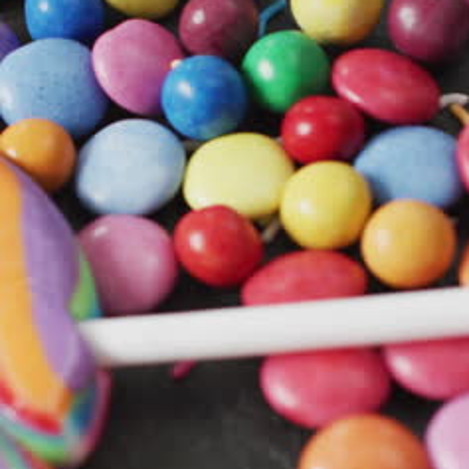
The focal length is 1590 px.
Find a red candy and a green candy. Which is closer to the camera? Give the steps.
Red candy: at (325, 384), depth ≈ 19.3 cm
Green candy: at (285, 70), depth ≈ 21.7 cm
Comparison: 19.3 < 21.7
Closer to the camera: red candy
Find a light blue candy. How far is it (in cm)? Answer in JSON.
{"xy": [129, 169], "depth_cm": 21.2}
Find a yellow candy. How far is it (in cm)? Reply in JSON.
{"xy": [238, 175], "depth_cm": 21.0}
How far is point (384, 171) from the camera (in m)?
0.211
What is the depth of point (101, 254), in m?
0.204
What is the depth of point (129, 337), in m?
0.191
